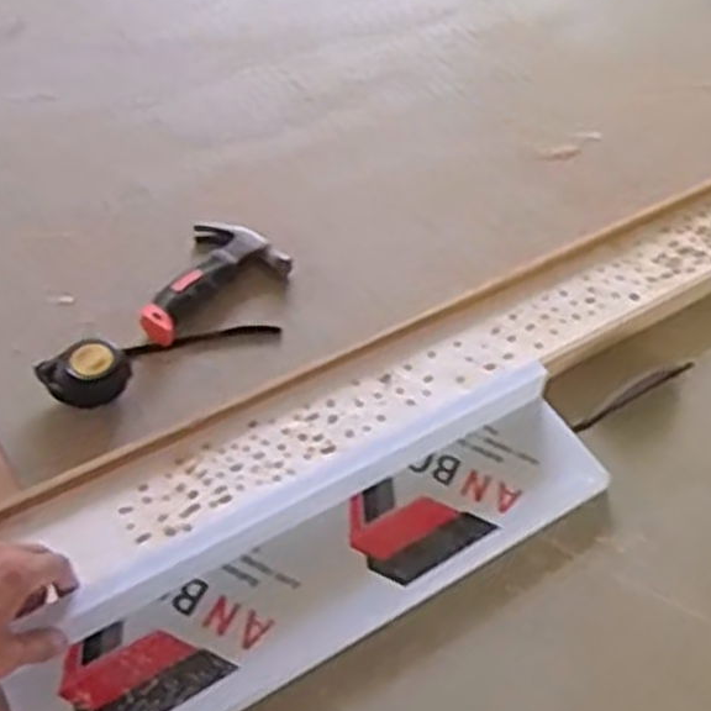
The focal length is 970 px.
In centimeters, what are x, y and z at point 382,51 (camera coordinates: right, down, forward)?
(3.4, -39.6, 123.8)

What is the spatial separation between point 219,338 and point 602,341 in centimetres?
36.9

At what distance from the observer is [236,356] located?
3.013ft

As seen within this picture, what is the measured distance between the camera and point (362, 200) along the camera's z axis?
104.8cm

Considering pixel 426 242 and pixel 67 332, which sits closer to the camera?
pixel 67 332

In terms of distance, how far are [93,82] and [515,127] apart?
19.73 inches

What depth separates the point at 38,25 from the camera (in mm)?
1206

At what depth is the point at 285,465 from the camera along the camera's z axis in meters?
0.827

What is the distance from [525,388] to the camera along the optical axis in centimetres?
84.8

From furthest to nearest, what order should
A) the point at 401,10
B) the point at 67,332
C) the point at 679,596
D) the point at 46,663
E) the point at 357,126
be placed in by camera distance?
the point at 401,10 > the point at 357,126 > the point at 67,332 > the point at 679,596 > the point at 46,663

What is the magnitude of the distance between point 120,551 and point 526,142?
2.147ft

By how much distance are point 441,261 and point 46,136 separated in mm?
458

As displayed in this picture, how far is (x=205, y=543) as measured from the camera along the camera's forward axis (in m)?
0.743

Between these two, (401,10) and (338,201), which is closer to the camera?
(338,201)

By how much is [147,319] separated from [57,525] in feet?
0.700

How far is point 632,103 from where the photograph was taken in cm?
116.3

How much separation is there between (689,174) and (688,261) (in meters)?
0.144

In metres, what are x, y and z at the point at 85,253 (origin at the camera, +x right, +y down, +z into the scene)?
(-0.270, -0.103, 0.982)

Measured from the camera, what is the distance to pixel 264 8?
4.132 feet

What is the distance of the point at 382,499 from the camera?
2.643 feet

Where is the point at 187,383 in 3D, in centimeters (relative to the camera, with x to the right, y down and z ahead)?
(-15.4, 2.5, 90.0)

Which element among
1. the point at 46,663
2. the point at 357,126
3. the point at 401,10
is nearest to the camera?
the point at 46,663
